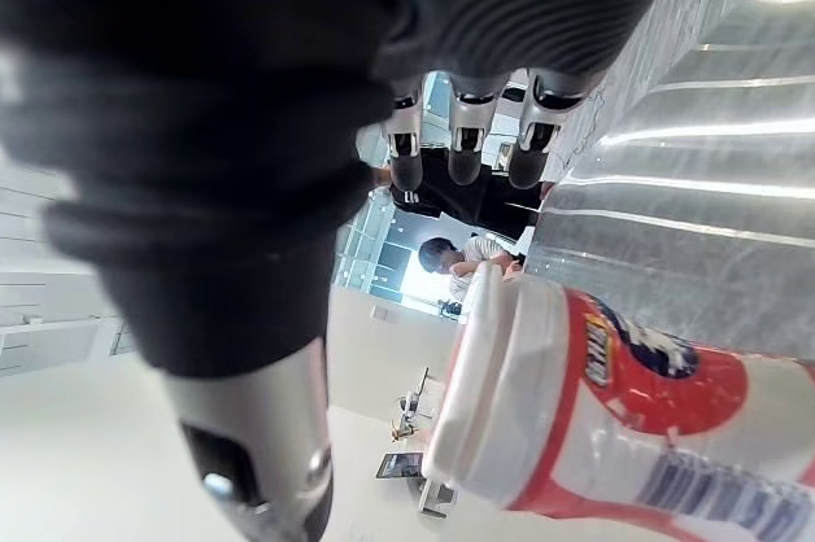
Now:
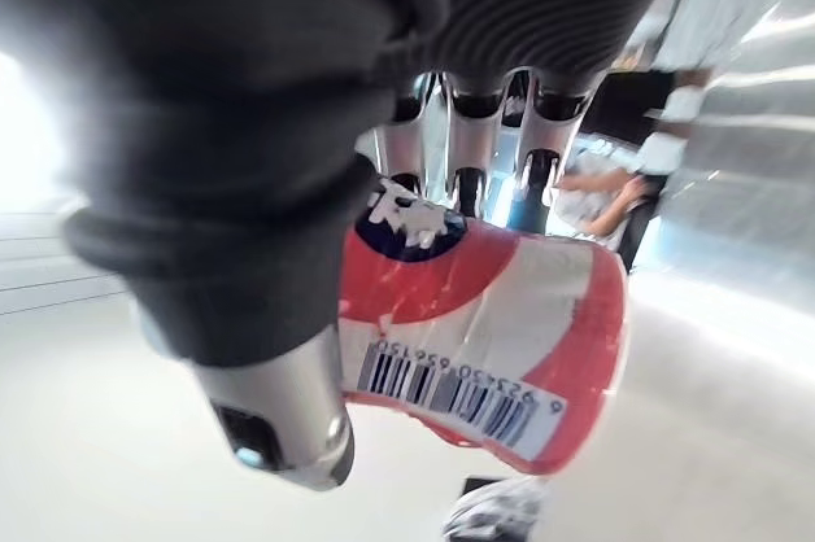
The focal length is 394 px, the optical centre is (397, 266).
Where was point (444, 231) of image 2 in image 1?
moved
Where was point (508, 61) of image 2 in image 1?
on the gripper
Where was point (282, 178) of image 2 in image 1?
on the gripper
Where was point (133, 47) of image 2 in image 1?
on the gripper
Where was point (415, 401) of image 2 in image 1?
moved
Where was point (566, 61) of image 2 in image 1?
on the gripper
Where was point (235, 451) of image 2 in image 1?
on the gripper
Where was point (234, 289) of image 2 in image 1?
on the gripper
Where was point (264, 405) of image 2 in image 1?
on the gripper
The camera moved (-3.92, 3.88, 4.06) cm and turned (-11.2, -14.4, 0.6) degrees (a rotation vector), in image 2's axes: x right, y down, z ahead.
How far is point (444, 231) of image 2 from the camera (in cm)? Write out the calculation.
In image 1: it moved, so can't triangulate
Depth by eye ≈ 10.1 cm
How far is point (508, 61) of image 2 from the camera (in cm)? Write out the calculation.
In image 1: it moves with the camera, so can't triangulate
Depth by eye ≈ 8.5 cm
